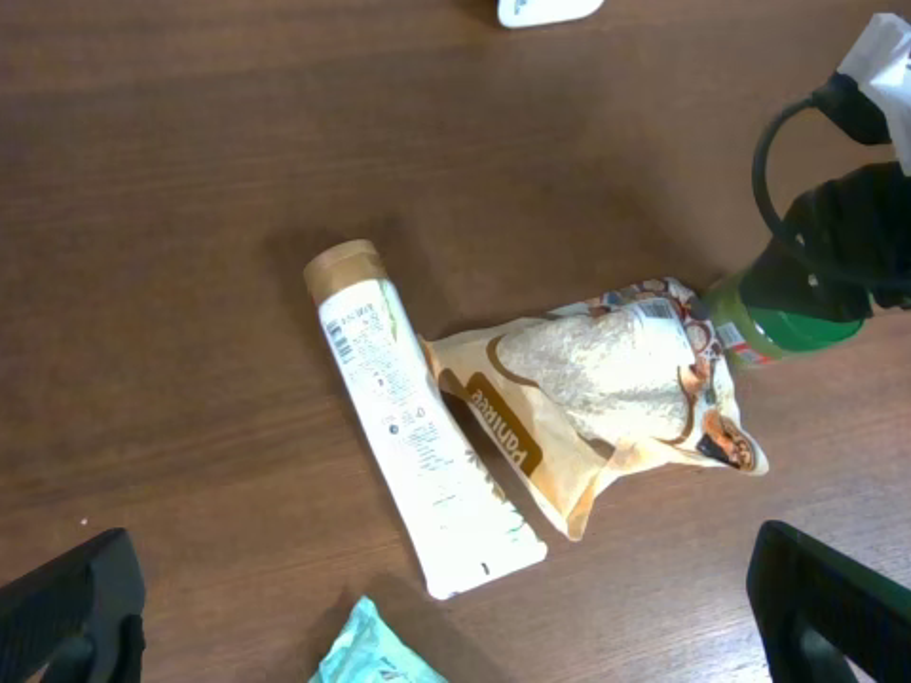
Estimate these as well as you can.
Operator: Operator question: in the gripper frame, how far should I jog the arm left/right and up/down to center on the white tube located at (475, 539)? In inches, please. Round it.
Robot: You'd move 1 inch to the right and 7 inches down.
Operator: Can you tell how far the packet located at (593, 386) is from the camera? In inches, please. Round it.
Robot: 15 inches or so.
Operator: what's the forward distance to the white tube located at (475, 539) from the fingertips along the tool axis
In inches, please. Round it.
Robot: 7 inches or so.
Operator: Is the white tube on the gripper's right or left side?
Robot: Looks like right.
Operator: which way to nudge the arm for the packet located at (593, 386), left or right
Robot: Hmm, right.
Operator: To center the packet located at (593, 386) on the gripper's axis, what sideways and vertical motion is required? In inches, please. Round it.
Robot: Aligning the claw with the packet located at (593, 386) in gripper coordinates takes 4 inches right and 5 inches down.
